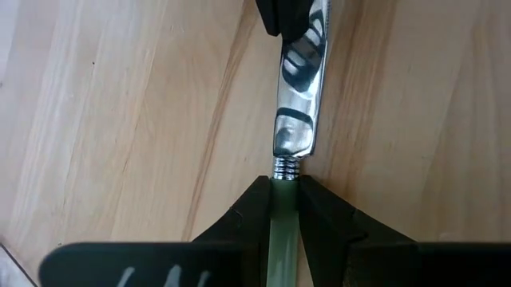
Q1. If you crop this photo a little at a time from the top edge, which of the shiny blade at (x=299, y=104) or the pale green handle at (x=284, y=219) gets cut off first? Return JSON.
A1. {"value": "the shiny blade"}

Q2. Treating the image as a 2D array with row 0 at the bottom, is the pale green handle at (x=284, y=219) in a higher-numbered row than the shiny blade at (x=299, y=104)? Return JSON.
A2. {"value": "no"}

